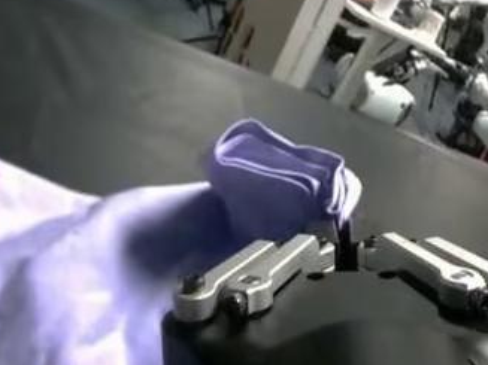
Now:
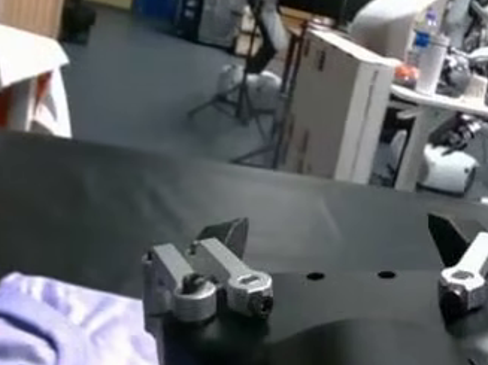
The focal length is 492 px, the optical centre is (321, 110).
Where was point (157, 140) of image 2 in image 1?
[95, 4]
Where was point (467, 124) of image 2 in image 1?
[415, 60]
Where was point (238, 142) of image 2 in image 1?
[183, 24]
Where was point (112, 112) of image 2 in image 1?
out of view
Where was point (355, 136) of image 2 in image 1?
[300, 43]
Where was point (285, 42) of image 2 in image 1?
out of view
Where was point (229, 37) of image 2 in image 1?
out of view
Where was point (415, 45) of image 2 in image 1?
out of view
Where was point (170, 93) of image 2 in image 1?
out of view
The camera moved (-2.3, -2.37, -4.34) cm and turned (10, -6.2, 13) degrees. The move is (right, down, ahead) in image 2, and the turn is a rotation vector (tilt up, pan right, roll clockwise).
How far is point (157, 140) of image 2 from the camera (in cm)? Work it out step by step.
Match in image 1: (95, 4)
Lens distortion: small
Without the rotation = (95, 4) rotated by (-10, 6.2, -13) degrees = (151, 138)
Disparity in x = 151 - 157 = -6 px, too small to triangulate
Estimated depth: about 286.3 cm
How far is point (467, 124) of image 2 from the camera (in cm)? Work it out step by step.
Match in image 1: (415, 60)
Lens distortion: small
Without the rotation = (415, 60) rotated by (-10, 6.2, -13) degrees = (466, 119)
Disparity in y = 119 - 124 = -5 px, too small to triangulate
Estimated depth: about 236.7 cm
